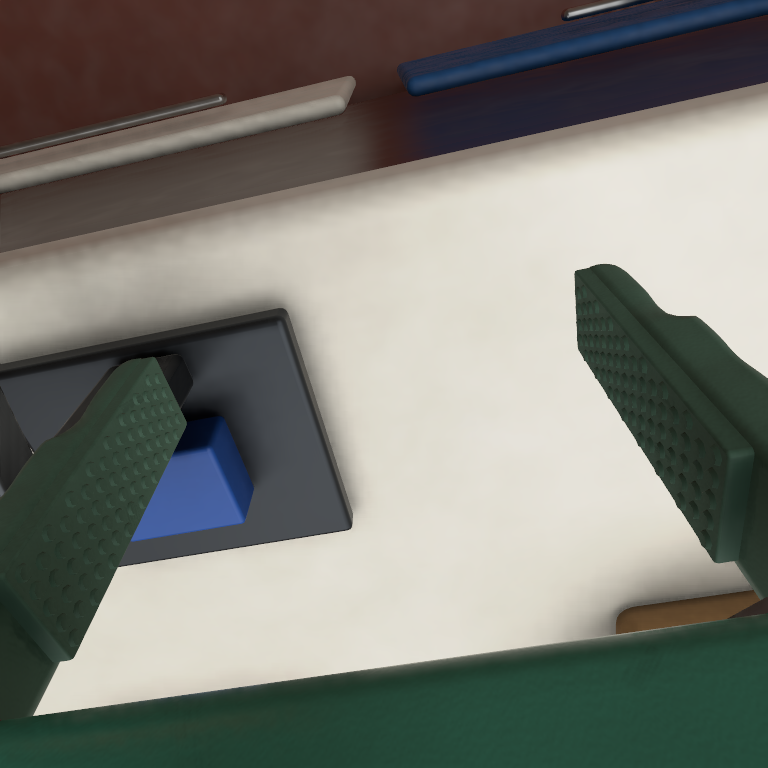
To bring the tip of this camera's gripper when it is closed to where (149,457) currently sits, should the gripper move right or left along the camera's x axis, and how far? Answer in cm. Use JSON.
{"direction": "left", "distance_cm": 5.0}

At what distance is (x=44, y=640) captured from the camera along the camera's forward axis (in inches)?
3.72

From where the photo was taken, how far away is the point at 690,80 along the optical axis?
18.27 inches

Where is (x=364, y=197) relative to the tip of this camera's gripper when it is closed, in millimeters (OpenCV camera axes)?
(-2, -57, 54)

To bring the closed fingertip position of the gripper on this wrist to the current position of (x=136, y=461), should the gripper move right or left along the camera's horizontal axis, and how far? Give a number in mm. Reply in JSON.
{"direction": "left", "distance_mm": 51}

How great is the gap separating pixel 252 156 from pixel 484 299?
0.498m

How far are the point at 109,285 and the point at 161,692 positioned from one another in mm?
262

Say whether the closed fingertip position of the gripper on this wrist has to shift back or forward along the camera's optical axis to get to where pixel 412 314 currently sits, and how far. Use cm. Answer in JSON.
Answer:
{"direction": "forward", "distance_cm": 7.3}

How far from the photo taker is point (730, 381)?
87 millimetres

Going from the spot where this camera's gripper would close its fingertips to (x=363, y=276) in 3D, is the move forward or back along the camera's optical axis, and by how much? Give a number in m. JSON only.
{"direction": "forward", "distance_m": 0.065}

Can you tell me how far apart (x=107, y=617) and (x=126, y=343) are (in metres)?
0.178

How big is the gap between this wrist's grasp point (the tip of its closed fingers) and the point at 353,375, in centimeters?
8.7

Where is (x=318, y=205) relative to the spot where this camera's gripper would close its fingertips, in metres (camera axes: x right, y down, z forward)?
(-0.019, -0.055, 0.056)

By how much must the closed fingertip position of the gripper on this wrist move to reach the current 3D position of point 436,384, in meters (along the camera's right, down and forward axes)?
(0.026, 0.008, 0.090)

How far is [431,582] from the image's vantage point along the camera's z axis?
298 mm

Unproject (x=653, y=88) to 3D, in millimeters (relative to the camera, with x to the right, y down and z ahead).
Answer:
(220, -241, 468)

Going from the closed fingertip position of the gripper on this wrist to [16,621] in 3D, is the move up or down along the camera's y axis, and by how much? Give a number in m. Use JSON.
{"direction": "down", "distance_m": 0.046}

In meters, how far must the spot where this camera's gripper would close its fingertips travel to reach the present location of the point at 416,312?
0.077

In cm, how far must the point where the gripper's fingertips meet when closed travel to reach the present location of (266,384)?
8.5

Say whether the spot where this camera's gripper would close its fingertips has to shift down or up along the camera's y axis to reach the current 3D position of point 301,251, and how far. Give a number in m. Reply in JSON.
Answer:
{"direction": "up", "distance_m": 0.040}
